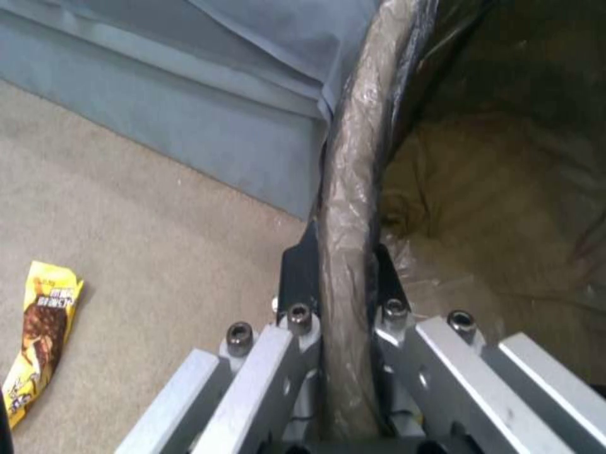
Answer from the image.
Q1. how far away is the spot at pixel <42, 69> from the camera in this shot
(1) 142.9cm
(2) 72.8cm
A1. (2) 72.8cm

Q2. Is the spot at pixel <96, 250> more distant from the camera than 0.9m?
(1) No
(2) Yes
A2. (1) No

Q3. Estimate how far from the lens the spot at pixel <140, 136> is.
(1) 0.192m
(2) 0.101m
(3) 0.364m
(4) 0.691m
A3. (4) 0.691m

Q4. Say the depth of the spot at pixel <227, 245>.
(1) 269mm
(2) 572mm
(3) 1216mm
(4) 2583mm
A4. (2) 572mm

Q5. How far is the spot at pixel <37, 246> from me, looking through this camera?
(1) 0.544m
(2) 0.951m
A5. (1) 0.544m

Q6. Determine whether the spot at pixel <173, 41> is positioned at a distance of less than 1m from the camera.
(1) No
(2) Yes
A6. (2) Yes

